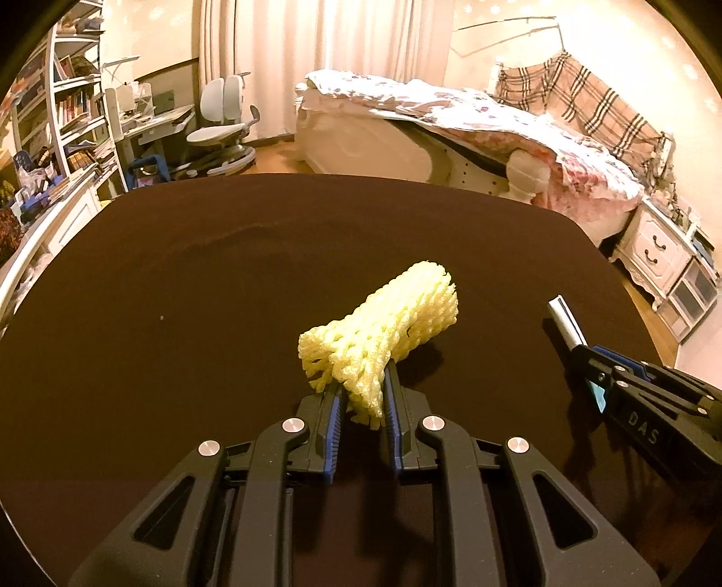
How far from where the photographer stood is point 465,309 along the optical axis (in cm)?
18.7

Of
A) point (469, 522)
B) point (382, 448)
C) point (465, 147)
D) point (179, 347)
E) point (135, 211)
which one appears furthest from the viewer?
point (465, 147)

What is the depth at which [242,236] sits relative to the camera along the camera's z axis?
0.229 metres

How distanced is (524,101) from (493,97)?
336 mm

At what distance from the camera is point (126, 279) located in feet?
0.608

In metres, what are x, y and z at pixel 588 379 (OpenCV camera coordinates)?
(0.146, 0.049, 0.129)

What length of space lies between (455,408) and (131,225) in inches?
15.48

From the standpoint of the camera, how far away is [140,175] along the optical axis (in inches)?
45.40

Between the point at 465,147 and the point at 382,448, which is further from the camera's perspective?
the point at 465,147

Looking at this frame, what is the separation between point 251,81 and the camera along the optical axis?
1.644 metres

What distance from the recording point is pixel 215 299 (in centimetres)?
17.8

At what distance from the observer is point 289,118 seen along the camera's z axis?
211.3 cm

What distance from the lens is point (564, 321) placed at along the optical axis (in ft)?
0.529

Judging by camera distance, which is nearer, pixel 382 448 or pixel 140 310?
pixel 382 448

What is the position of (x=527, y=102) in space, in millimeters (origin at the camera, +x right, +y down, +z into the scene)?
(1487, -1816, 1658)

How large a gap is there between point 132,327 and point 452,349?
228 mm

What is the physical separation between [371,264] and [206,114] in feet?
7.598

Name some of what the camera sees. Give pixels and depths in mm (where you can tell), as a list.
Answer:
- dark brown table [181, 293]: 179 mm
- yellow foam net sleeve [388, 324]
